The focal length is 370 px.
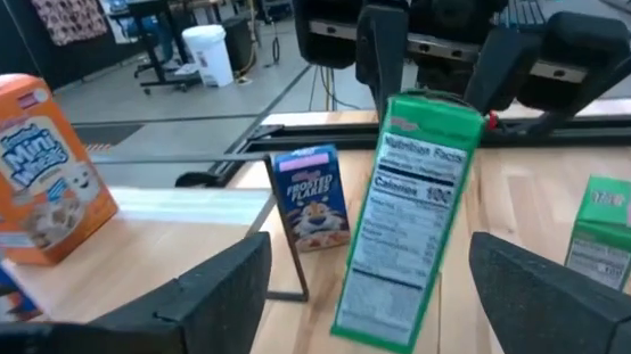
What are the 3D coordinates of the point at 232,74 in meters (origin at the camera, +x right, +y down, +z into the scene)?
(-0.929, -1.160, 4.260)

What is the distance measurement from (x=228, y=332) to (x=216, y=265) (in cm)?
1.4

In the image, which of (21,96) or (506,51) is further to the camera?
(21,96)

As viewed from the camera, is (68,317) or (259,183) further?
(259,183)

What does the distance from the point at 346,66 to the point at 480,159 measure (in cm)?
38.9

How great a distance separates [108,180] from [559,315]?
295.8 cm

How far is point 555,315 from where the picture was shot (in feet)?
0.223

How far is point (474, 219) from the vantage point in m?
0.457

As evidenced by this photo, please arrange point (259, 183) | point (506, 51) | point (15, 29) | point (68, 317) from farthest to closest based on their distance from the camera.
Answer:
point (15, 29), point (259, 183), point (68, 317), point (506, 51)

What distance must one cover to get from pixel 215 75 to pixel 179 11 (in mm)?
887

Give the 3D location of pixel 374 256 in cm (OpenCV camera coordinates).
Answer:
(2.7, 3.6, 16.5)

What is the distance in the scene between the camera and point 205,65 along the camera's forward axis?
3.963 metres

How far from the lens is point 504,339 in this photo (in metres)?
0.086

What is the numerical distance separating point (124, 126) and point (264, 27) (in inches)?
122.74

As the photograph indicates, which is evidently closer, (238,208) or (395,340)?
(395,340)

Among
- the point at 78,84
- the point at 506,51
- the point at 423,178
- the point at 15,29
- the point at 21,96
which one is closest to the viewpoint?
the point at 423,178

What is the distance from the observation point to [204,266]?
82 millimetres

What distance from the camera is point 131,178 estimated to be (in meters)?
2.593

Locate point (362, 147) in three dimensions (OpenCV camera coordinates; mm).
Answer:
(86, -53, 664)

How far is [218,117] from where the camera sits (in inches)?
129.69

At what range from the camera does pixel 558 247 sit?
393mm

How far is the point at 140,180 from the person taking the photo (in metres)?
2.553

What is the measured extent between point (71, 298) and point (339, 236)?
279 mm
